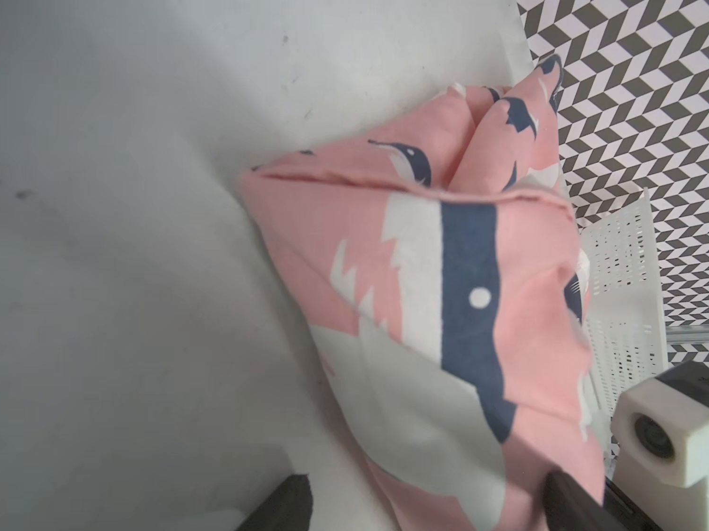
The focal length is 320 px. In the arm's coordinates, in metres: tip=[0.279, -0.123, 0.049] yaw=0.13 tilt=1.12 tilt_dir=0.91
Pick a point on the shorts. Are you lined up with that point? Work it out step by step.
Shorts: at (423, 318)
Spot straight below the gripper: (401, 473)
Gap right in the image ≈ -0.020 m, after correcting for the viewing angle (in raw pixels, the point is right of the landing spot)
Gap up in the image ≈ 0.040 m
Image right, in the arm's axes = (cos(yaw), sin(yaw)) = (cos(0.13), sin(0.13)) = (0.992, 0.130)
Image up, in the arm's axes = (-sin(yaw), cos(yaw)) = (-0.130, 0.992)
Move = gap right × image right + gap up × image up = -0.020 × (0.992, 0.130) + 0.040 × (-0.130, 0.992) = (-0.025, 0.037) m
New position = tip + move = (0.279, -0.123) + (-0.025, 0.037) = (0.254, -0.086) m
Length of the move = √((-0.025)² + 0.037²) = 0.045 m
Lined up (within 0.02 m)? 0.045 ≥ 0.02, so no
